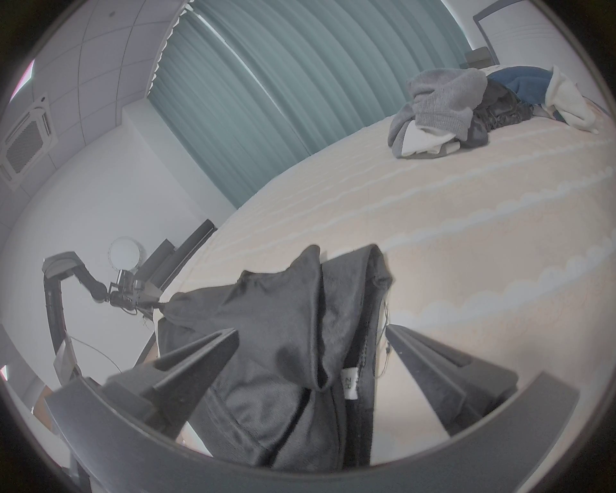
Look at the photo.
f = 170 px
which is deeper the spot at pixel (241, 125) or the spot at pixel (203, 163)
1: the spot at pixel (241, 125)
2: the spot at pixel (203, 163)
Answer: 2
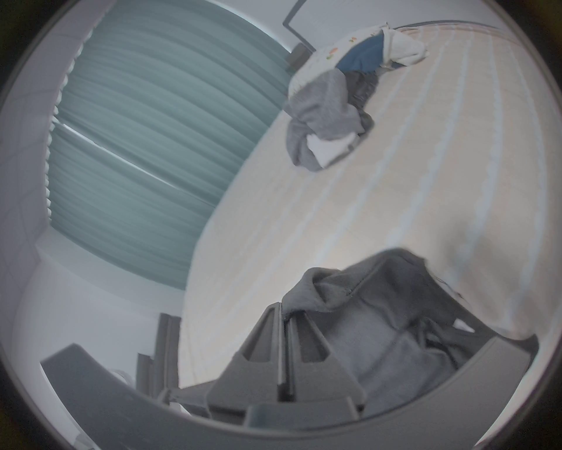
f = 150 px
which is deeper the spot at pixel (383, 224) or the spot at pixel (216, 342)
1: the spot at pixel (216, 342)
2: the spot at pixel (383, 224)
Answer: 1
